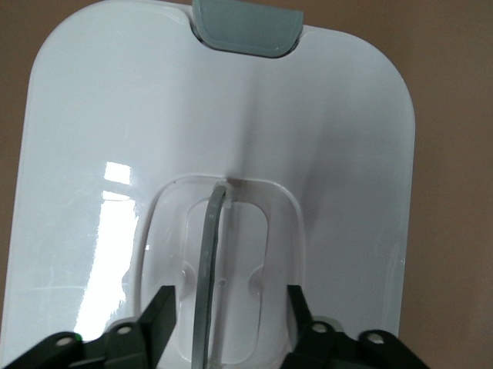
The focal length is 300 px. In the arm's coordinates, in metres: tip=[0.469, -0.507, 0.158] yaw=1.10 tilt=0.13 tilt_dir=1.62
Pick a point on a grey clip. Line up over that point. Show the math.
Grey clip: pixel (233, 26)
Spot straight below the gripper: (227, 278)
Offset right in the picture ≈ 0.008 m
Offset up in the picture ≈ 0.167 m
Picture right, in the arm's axes = (cos(yaw), sin(yaw)) = (cos(1.10), sin(1.10)) = (0.454, 0.891)
Picture up, in the arm's axes = (-sin(yaw), cos(yaw)) = (-0.891, 0.454)
Move = offset right × picture right + offset up × picture up = 0.008 × (0.454, 0.891) + 0.167 × (-0.891, 0.454) = (-0.145, 0.083) m
Goal = tip + move = (0.469, -0.507) + (-0.145, 0.083) = (0.324, -0.424) m
Distance to move = √((-0.145)² + 0.083²) = 0.167 m
Lined up already (within 0.02 m)? 0.167 ≥ 0.02, so no
